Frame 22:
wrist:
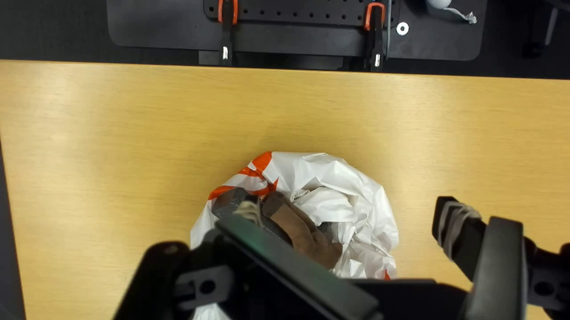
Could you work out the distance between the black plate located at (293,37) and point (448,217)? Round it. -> 0.43 meters
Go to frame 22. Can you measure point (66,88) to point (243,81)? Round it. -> 0.24 meters
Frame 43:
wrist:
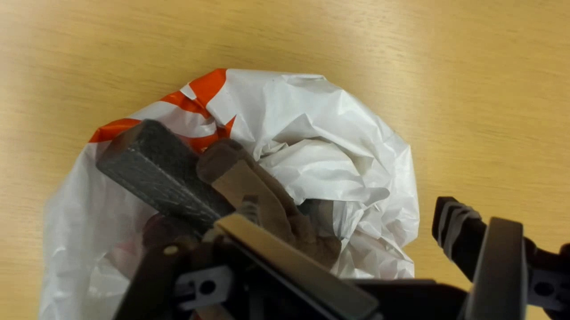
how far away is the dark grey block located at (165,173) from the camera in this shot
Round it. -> 0.18 meters
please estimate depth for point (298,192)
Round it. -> 0.23 meters
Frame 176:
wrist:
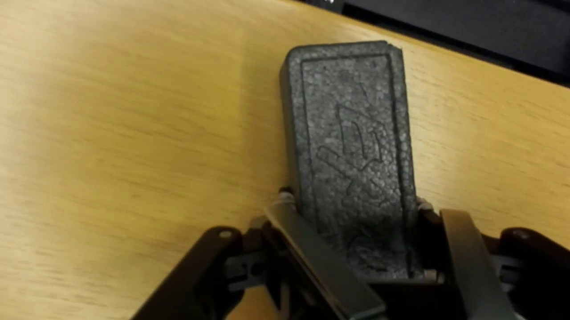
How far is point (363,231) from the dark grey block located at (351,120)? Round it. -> 0.04 meters
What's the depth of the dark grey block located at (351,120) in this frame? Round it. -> 0.13 meters
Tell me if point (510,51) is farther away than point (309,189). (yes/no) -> yes
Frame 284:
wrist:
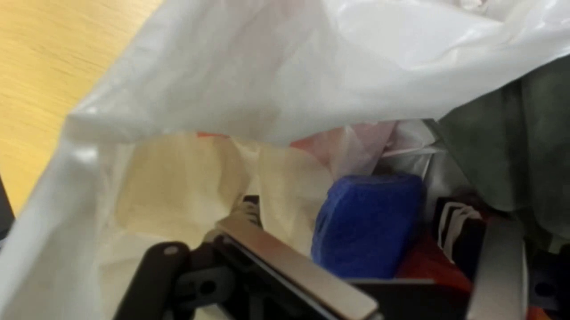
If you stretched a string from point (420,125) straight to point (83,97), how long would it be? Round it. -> 0.22 meters
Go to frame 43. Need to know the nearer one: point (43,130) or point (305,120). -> point (305,120)
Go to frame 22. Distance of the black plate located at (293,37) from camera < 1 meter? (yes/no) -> yes
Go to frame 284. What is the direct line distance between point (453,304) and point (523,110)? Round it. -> 0.11 meters
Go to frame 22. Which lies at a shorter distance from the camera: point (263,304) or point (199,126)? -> point (263,304)
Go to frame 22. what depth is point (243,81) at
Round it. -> 0.46 meters
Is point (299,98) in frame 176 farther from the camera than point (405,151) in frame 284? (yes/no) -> no
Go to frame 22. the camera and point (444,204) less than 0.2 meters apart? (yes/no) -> yes
